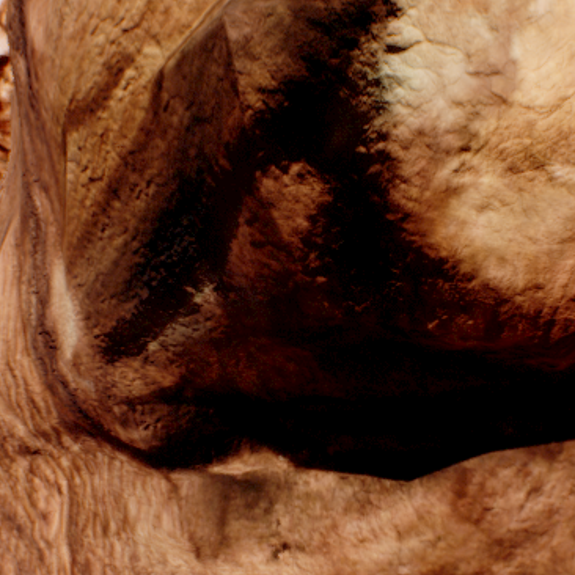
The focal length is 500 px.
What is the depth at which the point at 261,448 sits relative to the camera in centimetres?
465

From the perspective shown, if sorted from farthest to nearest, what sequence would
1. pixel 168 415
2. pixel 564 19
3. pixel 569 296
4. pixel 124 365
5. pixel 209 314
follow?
pixel 168 415 > pixel 124 365 > pixel 209 314 > pixel 569 296 > pixel 564 19

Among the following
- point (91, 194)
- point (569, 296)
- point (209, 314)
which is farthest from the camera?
point (91, 194)

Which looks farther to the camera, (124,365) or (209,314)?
(124,365)

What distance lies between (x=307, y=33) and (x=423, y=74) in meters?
0.45

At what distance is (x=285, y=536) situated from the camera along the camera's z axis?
14.2 ft

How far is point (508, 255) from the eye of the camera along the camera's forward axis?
6.12 ft

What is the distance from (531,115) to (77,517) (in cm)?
616

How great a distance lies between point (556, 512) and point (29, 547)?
635cm

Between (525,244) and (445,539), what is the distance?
2821mm

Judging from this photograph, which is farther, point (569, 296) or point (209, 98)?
point (209, 98)

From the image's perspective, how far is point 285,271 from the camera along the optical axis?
2347 millimetres

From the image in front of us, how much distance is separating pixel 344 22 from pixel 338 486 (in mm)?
3449

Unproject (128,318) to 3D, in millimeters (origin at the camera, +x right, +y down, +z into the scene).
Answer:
(-1142, 254, 3810)

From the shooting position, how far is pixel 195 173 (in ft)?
9.06

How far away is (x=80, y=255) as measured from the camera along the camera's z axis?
13.8 ft

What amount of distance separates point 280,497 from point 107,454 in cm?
224

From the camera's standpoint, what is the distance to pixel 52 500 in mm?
6101

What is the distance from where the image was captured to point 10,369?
5.75 meters

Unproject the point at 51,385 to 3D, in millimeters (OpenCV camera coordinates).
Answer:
(-2360, 1029, 5244)

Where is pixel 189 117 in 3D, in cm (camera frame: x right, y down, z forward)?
(-45, -78, 262)

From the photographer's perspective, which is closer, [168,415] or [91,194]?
[91,194]

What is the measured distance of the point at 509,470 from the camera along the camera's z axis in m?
3.57
